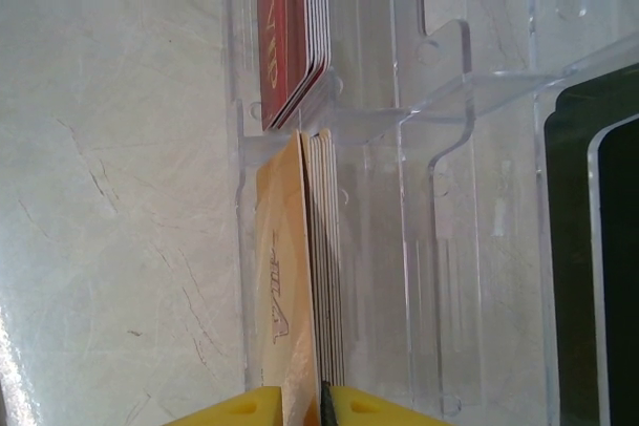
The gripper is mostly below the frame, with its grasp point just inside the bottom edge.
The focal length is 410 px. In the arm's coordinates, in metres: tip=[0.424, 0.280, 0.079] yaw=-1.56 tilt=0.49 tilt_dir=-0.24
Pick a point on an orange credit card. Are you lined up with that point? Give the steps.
Orange credit card: at (288, 316)
Where the gripper would land: (304, 408)
Gap right in the picture ≈ -0.003 m
Gap up in the picture ≈ 0.019 m
Picture right, in the arm's axes = (cos(yaw), sin(yaw)) = (cos(-1.56), sin(-1.56)) = (0.011, -1.000)
Picture up, in the arm's axes = (-sin(yaw), cos(yaw)) = (1.000, 0.011)
Move = gap right × picture right + gap up × picture up = -0.003 × (0.011, -1.000) + 0.019 × (1.000, 0.011) = (0.019, 0.003) m
New position = tip + move = (0.424, 0.280) + (0.019, 0.003) = (0.443, 0.283) m
Distance to move = √(0.019² + 0.003²) = 0.019 m
Lined up (within 0.02 m)? 0.019 < 0.02, so yes
